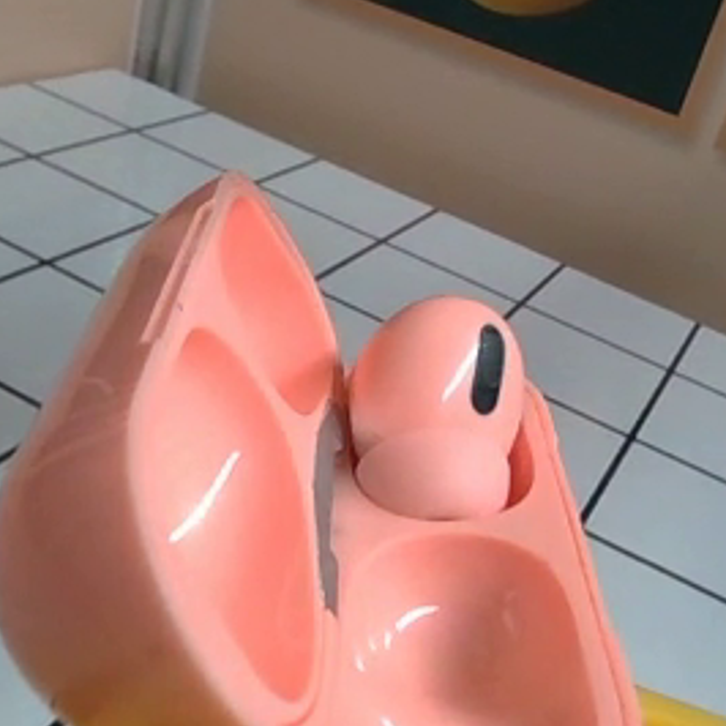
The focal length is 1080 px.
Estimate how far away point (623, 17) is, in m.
0.75
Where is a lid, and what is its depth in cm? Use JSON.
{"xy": [154, 541], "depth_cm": 5.6}
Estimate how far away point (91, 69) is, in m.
0.84
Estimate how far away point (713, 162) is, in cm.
75.4
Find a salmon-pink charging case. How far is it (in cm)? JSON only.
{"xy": [457, 713], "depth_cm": 7.1}
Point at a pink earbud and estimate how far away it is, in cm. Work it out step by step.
Pixel: (438, 383)
Edge pixels: (435, 301), (435, 519)
Span in the image = 519 - 301 = 218 px
True span ≈ 1.8 cm
Distance from the camera = focal length · true span / span in the image = 1080 · 1.8 / 218 = 8.9 cm
